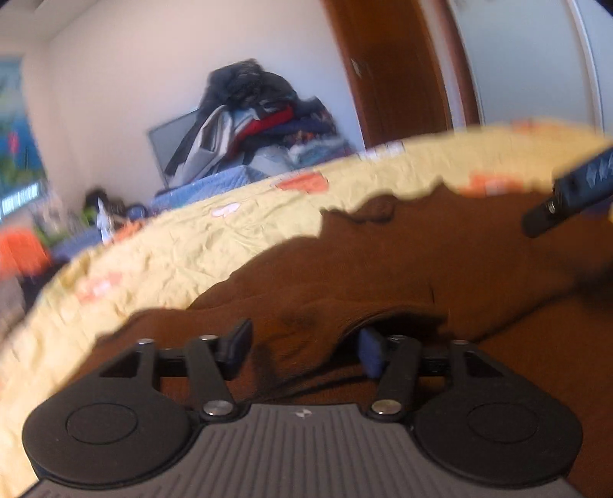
> I'd like to know which is nearer the camera: the brown knit sweater seen at (383,268) or the spot at (385,84).
the brown knit sweater seen at (383,268)
> I'd like to know which is nearer the camera: the spot at (182,89) or the spot at (271,240).
the spot at (271,240)
> I'd like to know which is nearer the camera: the spot at (170,257) or the spot at (236,172).
the spot at (170,257)
> I'd like to know which is nearer the camera: the spot at (235,154) or the spot at (118,308).
the spot at (118,308)
